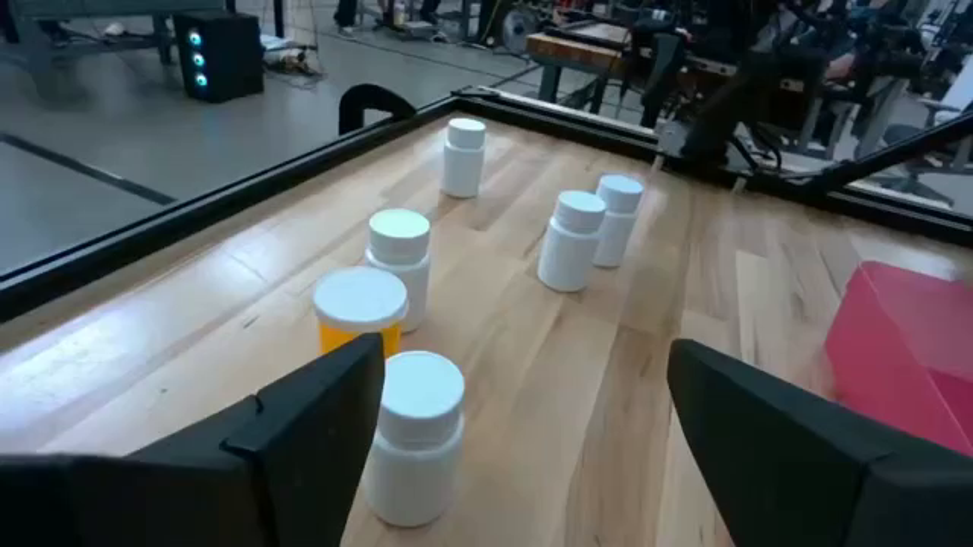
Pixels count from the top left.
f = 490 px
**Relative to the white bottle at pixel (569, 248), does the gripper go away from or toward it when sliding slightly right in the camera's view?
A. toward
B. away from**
A.

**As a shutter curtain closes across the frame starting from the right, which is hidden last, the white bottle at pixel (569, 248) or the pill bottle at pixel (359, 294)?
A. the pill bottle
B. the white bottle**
A.

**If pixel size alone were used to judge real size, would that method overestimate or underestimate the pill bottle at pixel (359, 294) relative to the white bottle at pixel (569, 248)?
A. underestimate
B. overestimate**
B.

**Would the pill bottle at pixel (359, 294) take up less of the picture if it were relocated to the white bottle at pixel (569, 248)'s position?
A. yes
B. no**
A.

